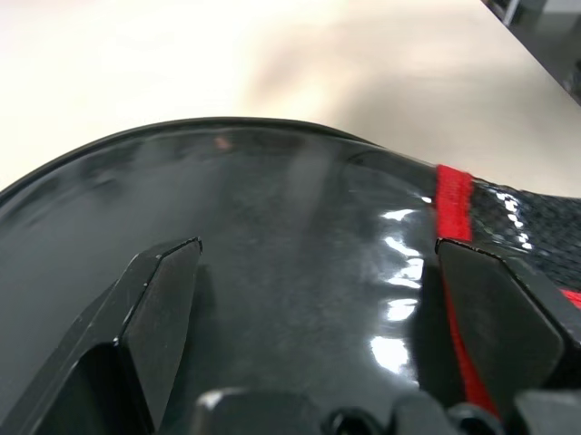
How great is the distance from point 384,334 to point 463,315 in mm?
21

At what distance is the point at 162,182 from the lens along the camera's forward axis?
137mm

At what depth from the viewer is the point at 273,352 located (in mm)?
96

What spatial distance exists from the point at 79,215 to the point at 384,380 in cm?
11.5

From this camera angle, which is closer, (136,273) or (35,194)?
(136,273)

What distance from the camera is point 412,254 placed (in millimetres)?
114

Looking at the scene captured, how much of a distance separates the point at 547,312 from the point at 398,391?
0.136 ft

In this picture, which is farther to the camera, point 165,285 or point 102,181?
point 102,181

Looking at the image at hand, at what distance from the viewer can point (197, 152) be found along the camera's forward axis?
0.479ft

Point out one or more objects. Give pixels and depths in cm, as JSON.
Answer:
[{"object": "glossy black fabric", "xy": [290, 236], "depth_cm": 11.9}]

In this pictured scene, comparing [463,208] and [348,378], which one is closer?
[348,378]

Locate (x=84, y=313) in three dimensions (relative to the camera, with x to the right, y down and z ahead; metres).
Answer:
(-0.037, 0.017, 0.064)

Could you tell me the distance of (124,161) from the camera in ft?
0.467

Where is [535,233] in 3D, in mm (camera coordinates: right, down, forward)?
(78, 5, 114)

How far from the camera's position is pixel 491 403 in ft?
0.260

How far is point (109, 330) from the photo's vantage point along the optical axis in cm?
6.0

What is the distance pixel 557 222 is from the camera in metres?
0.116

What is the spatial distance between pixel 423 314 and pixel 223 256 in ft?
0.204
